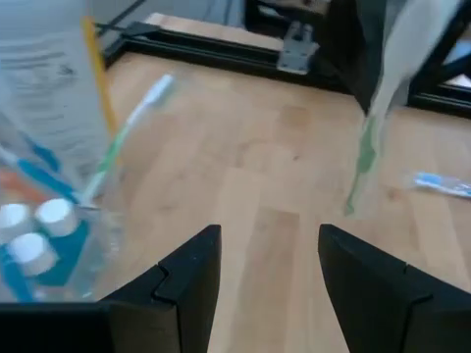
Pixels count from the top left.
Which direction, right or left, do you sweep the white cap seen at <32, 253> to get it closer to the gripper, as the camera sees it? right
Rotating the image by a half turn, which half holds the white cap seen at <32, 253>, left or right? right
